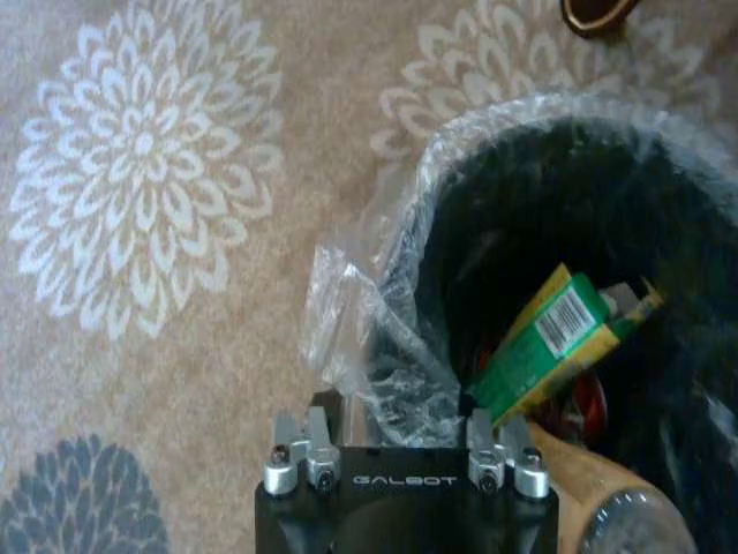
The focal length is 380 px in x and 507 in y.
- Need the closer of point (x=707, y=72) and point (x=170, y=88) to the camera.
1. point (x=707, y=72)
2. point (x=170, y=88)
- 1
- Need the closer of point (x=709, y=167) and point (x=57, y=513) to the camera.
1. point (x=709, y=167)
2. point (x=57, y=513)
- 1
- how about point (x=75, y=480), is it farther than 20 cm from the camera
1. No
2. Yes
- 2
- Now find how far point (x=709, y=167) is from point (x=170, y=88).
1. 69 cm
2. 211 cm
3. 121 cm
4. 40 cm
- 1
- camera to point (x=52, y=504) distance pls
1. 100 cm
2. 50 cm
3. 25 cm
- 2
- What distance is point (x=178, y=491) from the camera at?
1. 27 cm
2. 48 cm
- 2
